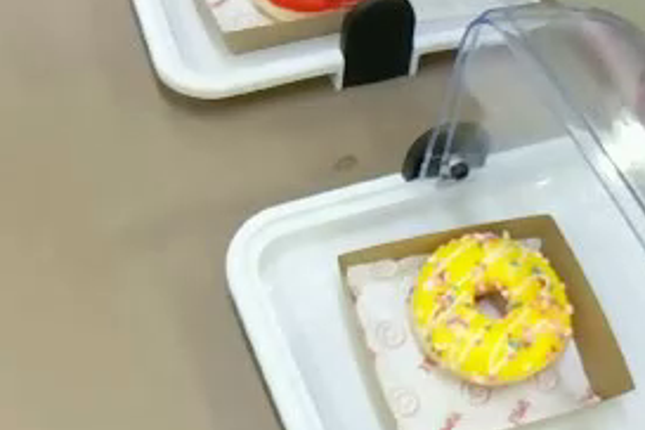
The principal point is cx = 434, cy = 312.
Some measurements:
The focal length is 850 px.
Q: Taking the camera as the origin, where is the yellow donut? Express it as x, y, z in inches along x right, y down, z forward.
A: (1.2, -1.1, 19.7)
